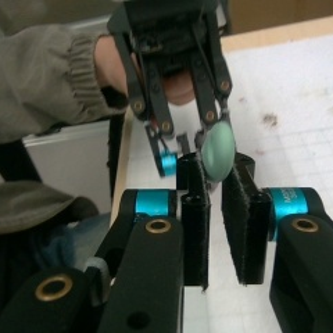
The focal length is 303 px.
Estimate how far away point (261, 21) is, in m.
1.72
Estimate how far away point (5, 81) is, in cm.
31.1
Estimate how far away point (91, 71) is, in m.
0.29
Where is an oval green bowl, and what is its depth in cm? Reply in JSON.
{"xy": [218, 154], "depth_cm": 9.4}
